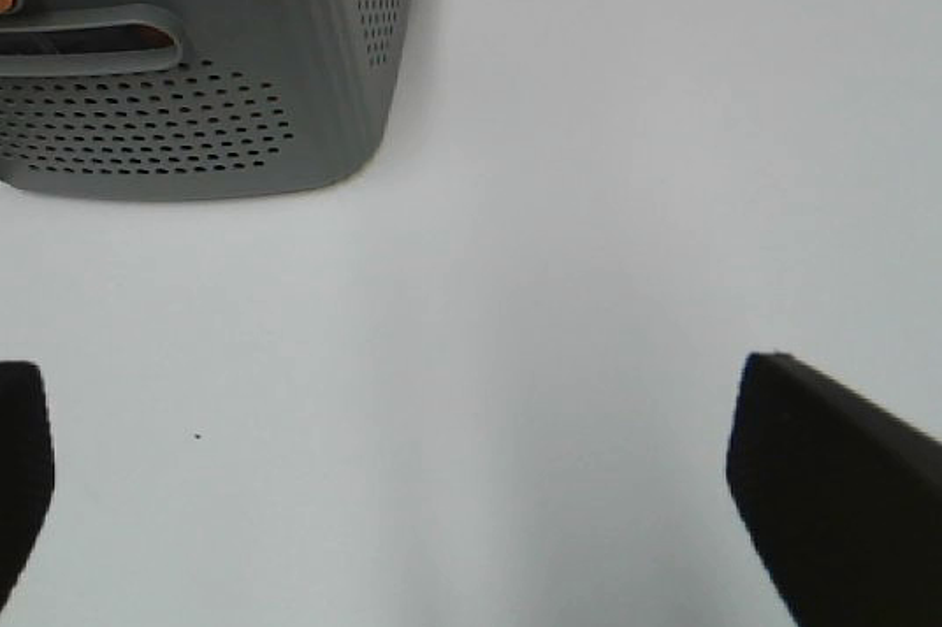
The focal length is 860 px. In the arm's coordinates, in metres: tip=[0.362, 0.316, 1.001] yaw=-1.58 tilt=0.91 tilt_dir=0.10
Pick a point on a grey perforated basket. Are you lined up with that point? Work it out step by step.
Grey perforated basket: at (218, 90)
Going straight down, the gripper lands at: (472, 612)
Offset right in the picture ≈ -0.100 m
Offset up in the picture ≈ 0.204 m
Picture right, in the arm's axes = (cos(yaw), sin(yaw)) = (cos(-1.58), sin(-1.58)) = (-0.009, -1.000)
Picture up, in the arm's axes = (-sin(yaw), cos(yaw)) = (1.000, -0.009)
Move = offset right · picture right + offset up · picture up = -0.100 · (-0.009, -1.000) + 0.204 · (1.000, -0.009) = (0.205, 0.098) m
Goal = tip + move = (0.362, 0.316) + (0.205, 0.098) = (0.567, 0.414) m
Length of the move = √(0.205² + 0.098²) = 0.227 m
Lined up (within 0.02 m)? 0.227 ≥ 0.02, so no
